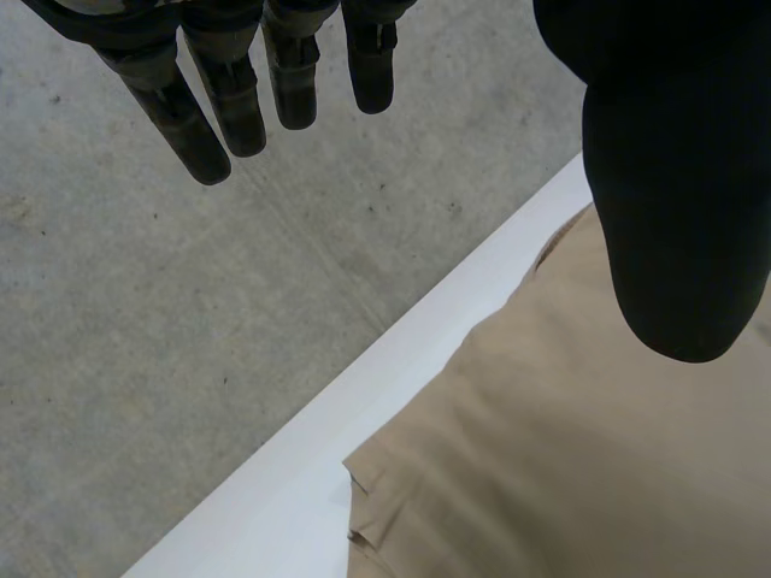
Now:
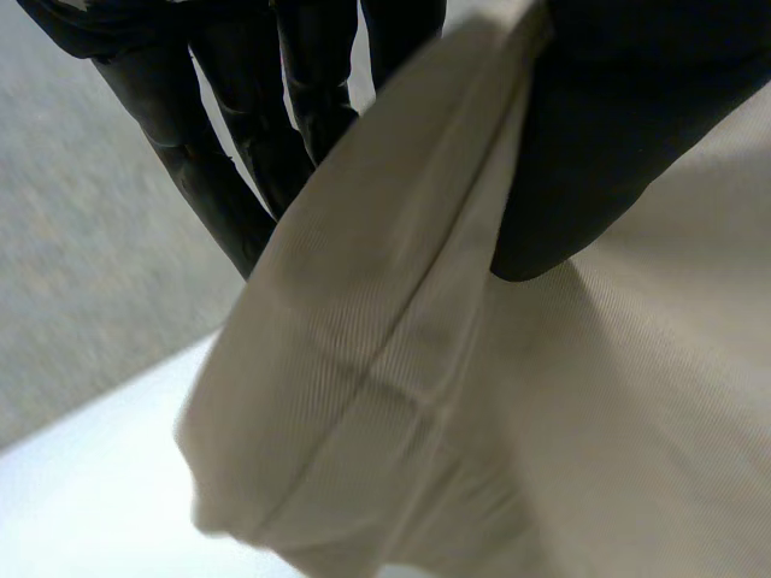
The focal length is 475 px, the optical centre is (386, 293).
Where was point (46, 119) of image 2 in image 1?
[119, 272]
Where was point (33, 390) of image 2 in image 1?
[138, 510]
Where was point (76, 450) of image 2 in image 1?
[184, 555]
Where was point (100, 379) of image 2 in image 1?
[193, 488]
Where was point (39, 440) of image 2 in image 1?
[149, 556]
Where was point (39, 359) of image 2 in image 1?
[139, 479]
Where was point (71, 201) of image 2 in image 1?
[146, 333]
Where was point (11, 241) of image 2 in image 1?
[104, 378]
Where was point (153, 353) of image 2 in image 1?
[235, 454]
